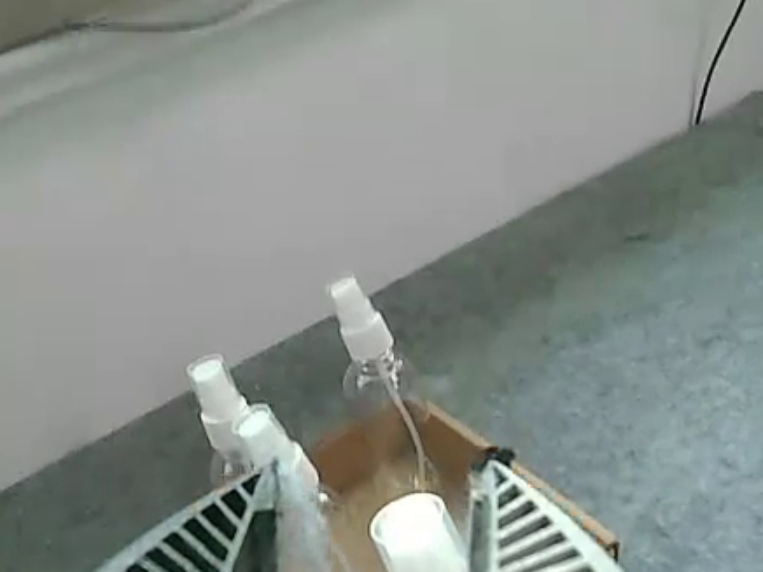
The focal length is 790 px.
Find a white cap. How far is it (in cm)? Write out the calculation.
Location: (366, 336)
Edge pixels: (338, 280), (377, 357)
Span in pixels = sqrt((377 - 338)^2 + (357 - 280)^2) = 86 px
Real span ≈ 4.2 cm
Depth = focal length * real span / span in pixels = 790 * 4.2 / 86 = 38.6 cm
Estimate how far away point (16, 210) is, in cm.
46.8
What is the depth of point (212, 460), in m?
0.52
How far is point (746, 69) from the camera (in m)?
0.72
